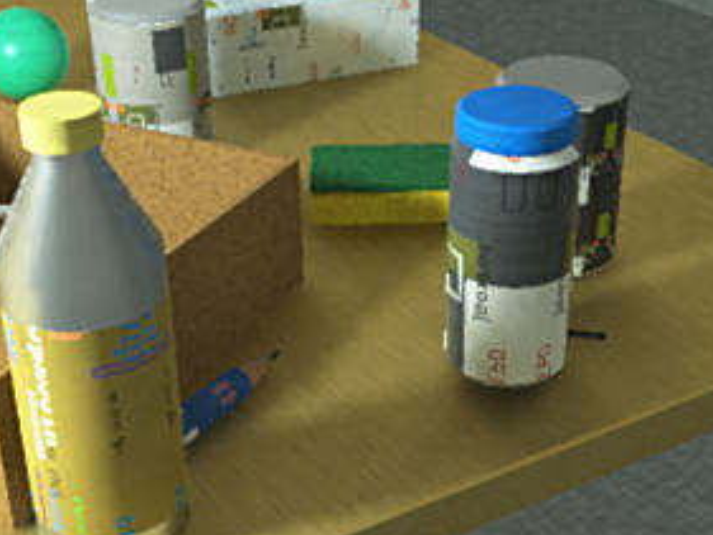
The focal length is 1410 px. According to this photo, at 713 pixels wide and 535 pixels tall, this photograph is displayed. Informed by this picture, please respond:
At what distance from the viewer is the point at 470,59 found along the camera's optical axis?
114.6 centimetres

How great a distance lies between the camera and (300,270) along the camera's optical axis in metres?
0.809

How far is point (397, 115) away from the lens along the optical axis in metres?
1.041

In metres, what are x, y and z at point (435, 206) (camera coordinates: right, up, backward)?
(0.048, 0.037, -0.871)

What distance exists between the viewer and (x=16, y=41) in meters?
1.034

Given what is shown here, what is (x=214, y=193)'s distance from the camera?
2.670 ft

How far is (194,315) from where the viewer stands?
0.713 meters

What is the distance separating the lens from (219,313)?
73.5 cm

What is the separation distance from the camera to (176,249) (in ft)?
2.251

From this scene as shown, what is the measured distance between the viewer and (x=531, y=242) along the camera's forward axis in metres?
0.666
